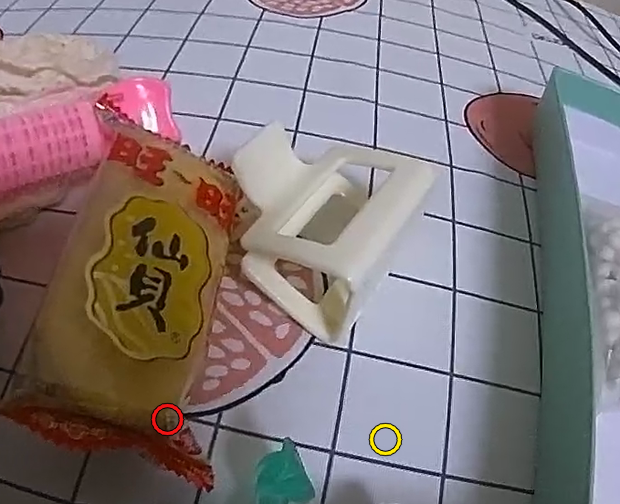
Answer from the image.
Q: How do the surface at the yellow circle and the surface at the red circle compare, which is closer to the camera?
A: The surface at the red circle is nearer.
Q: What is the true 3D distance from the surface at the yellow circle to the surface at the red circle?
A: Estimated: 2.3 inches.
